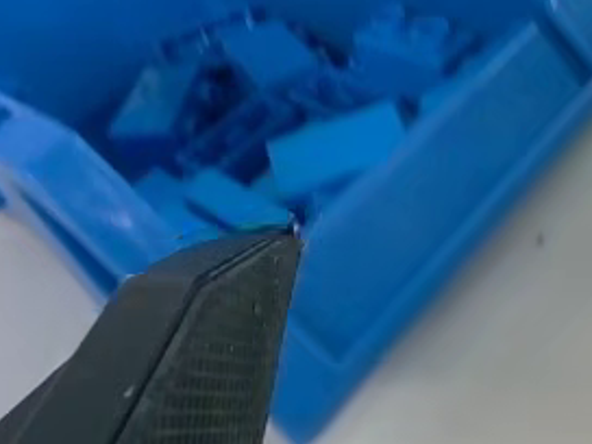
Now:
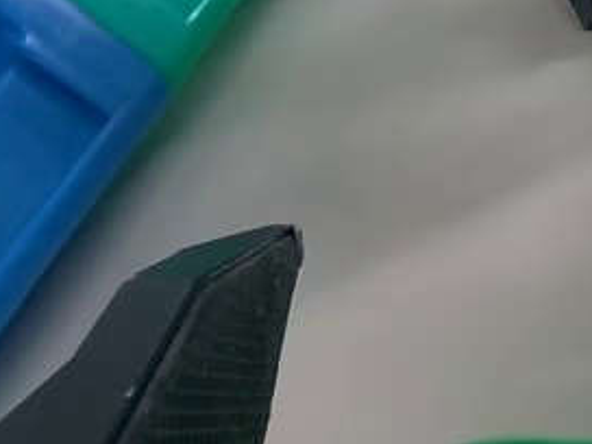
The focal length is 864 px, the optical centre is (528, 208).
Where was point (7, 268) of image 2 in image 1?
[513, 176]
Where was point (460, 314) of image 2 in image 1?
out of view
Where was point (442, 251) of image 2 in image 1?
out of view
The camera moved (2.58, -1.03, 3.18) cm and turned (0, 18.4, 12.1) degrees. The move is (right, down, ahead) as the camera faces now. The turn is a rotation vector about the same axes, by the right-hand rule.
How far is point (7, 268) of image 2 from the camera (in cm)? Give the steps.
Same point in image 1: (513, 176)
Lens distortion: too large to triangulate
Depth by eye ~ 14.6 cm
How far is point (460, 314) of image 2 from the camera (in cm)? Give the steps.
Same point in image 1: out of view, so can't triangulate
Depth by eye ~ 17.2 cm
